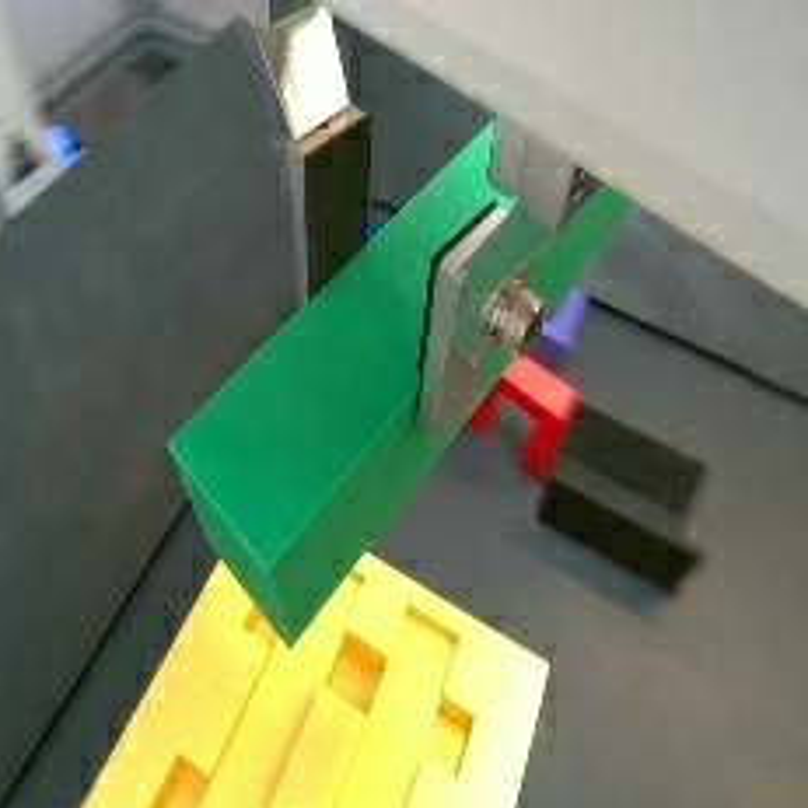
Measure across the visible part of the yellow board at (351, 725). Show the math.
Physical size: about 25.4 cm
Opposite edges: (131, 725), (533, 725)
Apparent size = 533 - 131 = 402 px
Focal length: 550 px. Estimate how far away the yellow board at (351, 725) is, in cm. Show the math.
Distance from the camera = focal length * physical size / apparent size = 550 * 25.4 / 402 = 34.8 cm
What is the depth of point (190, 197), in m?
0.488
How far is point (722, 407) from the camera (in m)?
0.541
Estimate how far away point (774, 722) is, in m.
0.404
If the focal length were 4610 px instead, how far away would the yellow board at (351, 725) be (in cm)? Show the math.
Distance from the camera = focal length * physical size / apparent size = 4610 * 25.4 / 402 = 291.3 cm
